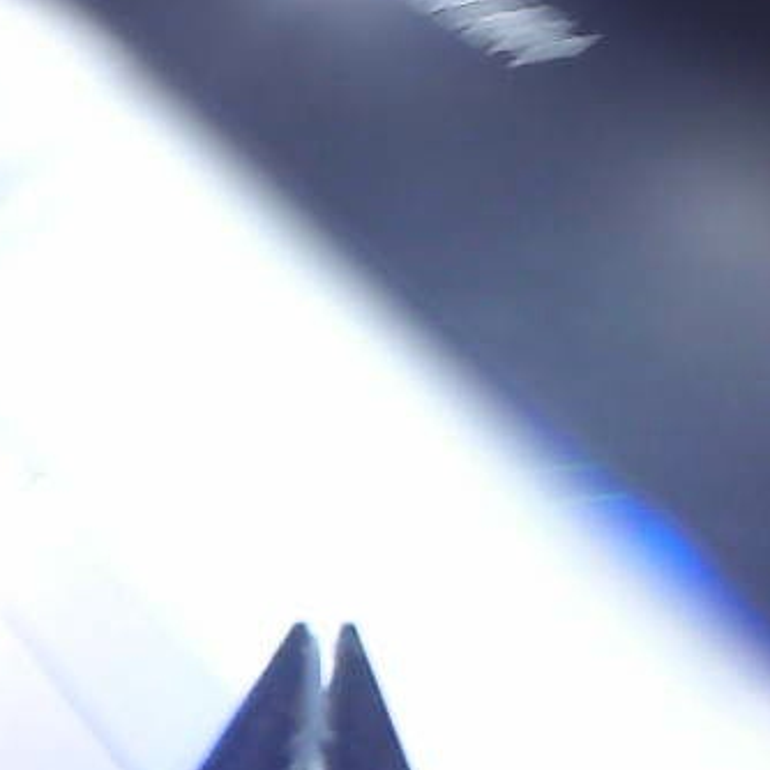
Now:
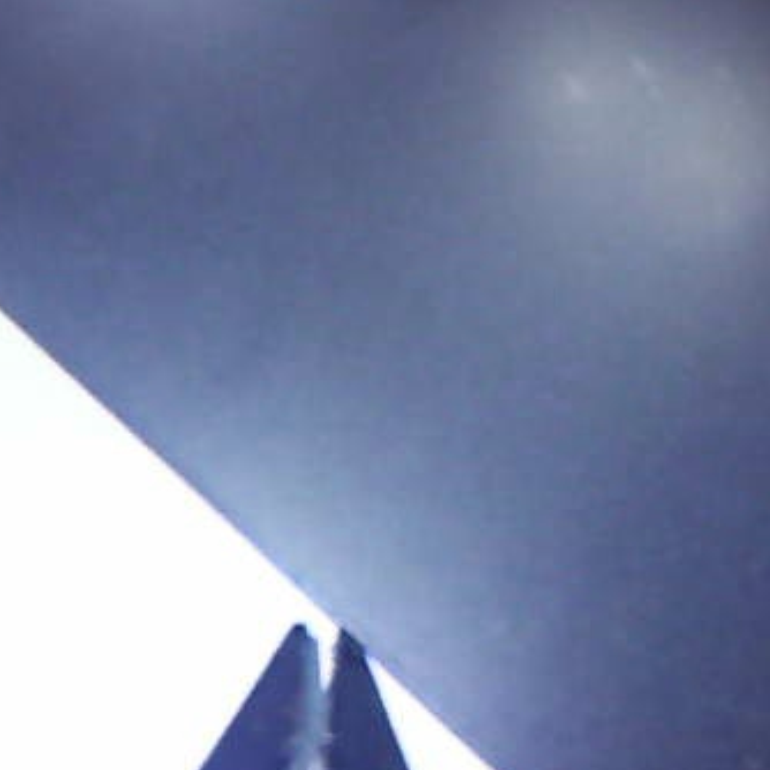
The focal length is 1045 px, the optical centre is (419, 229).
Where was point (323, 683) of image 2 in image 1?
on the gripper
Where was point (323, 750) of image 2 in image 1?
on the gripper
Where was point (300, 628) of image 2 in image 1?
on the gripper
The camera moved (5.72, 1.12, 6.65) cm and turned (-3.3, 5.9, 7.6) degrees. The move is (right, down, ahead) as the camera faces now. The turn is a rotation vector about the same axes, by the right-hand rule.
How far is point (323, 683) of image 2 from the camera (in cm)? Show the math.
Same point in image 1: it moves with the camera, so can't triangulate
Estimated depth ~ 8.4 cm
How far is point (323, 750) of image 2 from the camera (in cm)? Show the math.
Same point in image 1: it moves with the camera, so can't triangulate
Estimated depth ~ 7.8 cm
